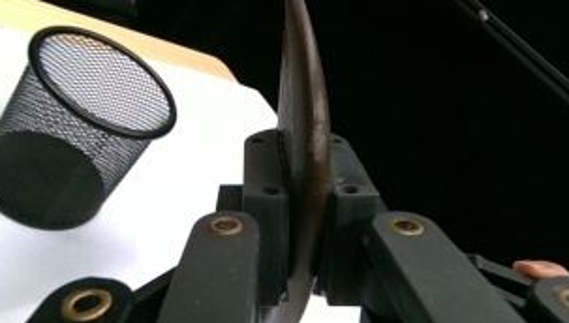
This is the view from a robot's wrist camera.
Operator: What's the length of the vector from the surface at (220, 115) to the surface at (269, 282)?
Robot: 45.3cm.
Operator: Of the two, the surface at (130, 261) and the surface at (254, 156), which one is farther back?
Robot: The surface at (130, 261).
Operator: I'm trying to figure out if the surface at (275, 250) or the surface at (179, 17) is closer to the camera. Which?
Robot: The surface at (275, 250).
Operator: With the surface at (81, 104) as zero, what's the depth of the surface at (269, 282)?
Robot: -18.3cm.
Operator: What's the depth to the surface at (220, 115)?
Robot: 52.3cm.
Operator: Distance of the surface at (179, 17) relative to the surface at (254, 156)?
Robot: 148.6cm.
